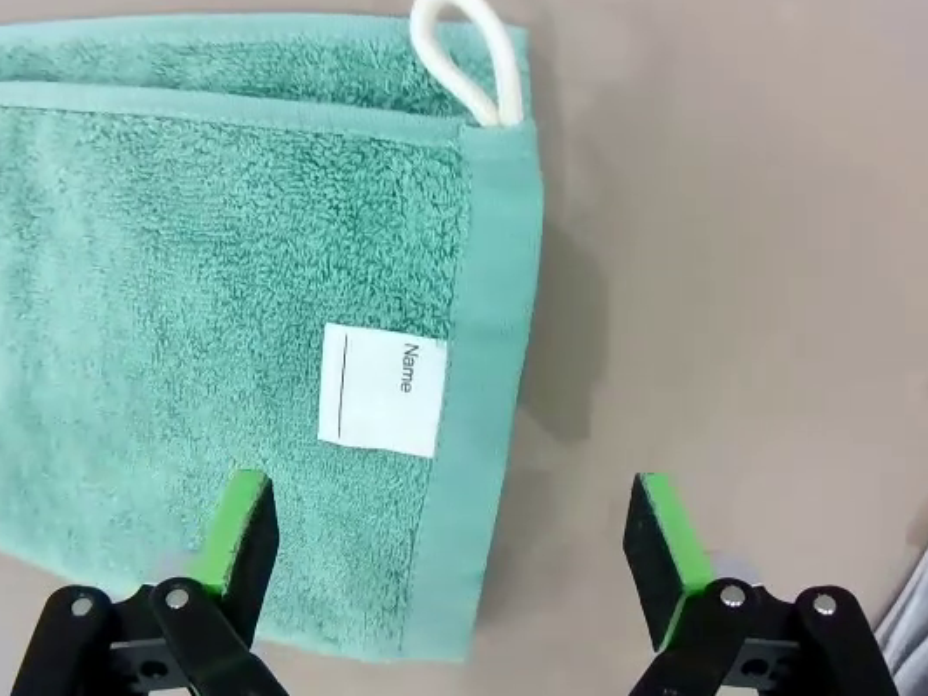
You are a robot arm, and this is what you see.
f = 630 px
**Question:** Could you tell me the width of the white label at (384, 391)?
**Answer:** ~3.2 cm.

**Question:** Estimate depth: the mint green towel at (164, 297).
**Answer:** ~16.0 cm.

